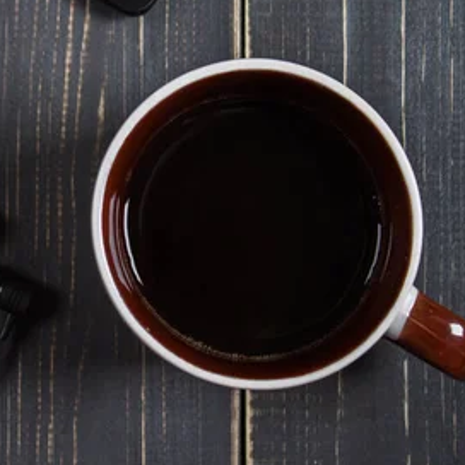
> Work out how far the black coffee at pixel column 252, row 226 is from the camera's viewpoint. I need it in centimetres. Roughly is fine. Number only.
41
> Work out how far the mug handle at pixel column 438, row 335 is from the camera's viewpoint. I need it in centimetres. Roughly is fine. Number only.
39
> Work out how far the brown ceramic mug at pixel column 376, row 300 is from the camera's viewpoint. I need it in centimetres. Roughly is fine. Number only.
40
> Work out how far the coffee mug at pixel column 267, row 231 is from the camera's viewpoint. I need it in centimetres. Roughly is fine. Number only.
41
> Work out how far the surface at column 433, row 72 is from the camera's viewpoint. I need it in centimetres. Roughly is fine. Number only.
46
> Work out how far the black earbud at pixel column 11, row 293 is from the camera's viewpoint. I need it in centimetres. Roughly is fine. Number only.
44
